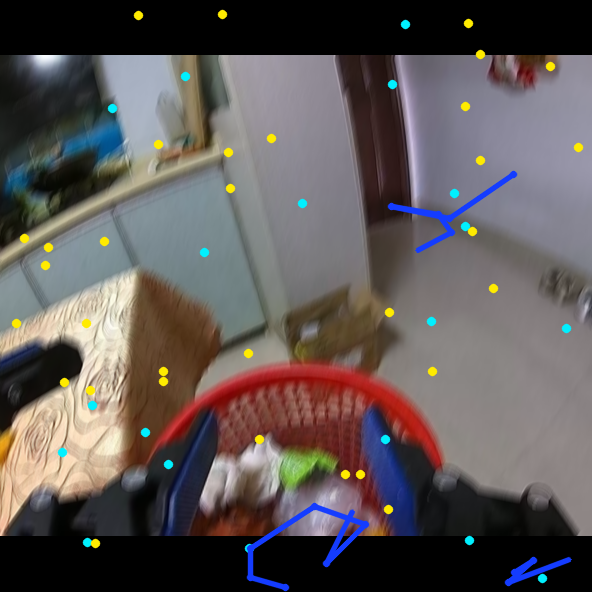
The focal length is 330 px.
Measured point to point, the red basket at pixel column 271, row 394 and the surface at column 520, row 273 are 66.4 inches apart.
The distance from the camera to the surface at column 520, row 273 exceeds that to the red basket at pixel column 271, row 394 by 46.2 inches.
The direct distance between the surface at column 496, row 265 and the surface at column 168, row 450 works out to 72.7 inches.
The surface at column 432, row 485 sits 2.7 inches from the camera.
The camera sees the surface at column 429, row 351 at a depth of 45.3 inches.
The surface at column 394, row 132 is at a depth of 75.9 inches.
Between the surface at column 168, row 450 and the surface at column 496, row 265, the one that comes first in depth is the surface at column 168, row 450.
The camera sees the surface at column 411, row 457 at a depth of 3.3 inches.
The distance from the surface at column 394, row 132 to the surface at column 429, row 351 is 59.4 inches.
